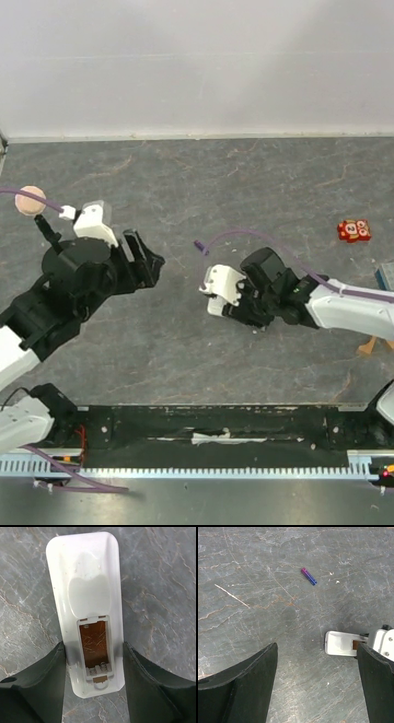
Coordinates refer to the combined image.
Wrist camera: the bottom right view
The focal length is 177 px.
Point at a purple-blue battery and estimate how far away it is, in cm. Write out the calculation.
Pixel: (308, 576)
Endpoints: (301, 568), (315, 584)
Apparent size = √((315 - 301)² + (584 - 568)²) = 21 px
Real size ≈ 4.5 cm
Distance = focal length × real size / apparent size = 177 × 4.5 / 21 = 37.9 cm
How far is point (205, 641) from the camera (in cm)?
28.7
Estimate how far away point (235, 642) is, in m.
0.306
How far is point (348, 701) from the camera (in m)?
0.386
